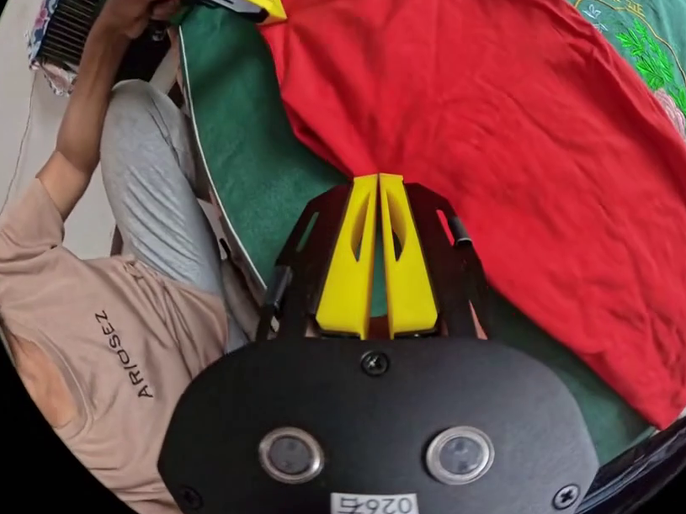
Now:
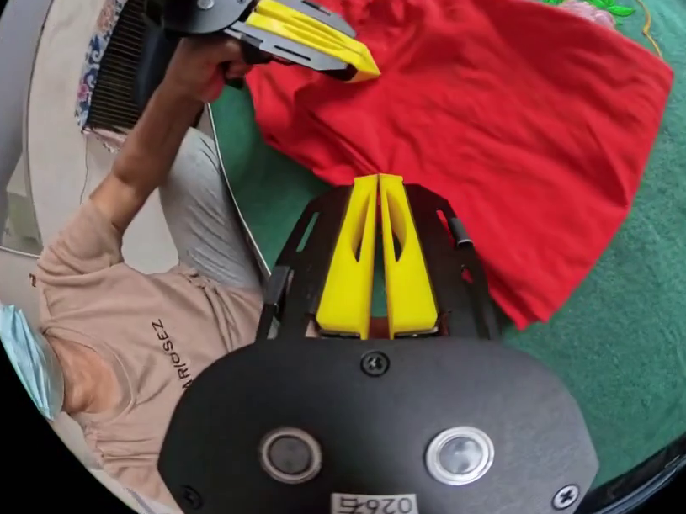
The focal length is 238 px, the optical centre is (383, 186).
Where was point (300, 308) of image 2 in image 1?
on the gripper
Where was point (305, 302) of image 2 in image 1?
on the gripper
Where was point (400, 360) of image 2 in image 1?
on the gripper
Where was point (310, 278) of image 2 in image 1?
on the gripper
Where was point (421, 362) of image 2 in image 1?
on the gripper
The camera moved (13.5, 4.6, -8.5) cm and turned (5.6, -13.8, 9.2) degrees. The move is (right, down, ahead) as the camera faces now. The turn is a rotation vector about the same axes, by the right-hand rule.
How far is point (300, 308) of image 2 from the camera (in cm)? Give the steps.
Same point in image 1: it moves with the camera, so can't triangulate
Depth by eye ~ 6.3 cm
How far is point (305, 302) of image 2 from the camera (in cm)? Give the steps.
Same point in image 1: it moves with the camera, so can't triangulate
Depth by eye ~ 6.5 cm
